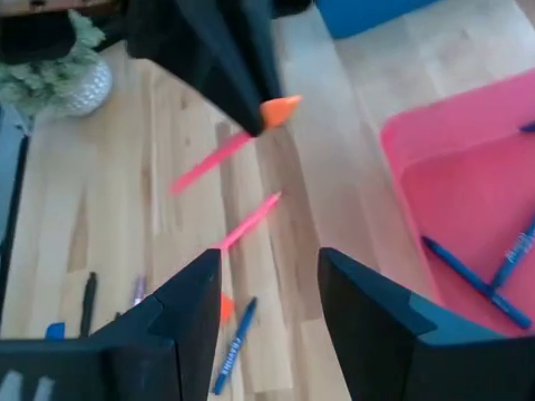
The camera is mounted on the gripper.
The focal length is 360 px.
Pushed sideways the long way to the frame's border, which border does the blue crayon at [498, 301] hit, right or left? left
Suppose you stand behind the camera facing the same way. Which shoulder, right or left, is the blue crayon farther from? left
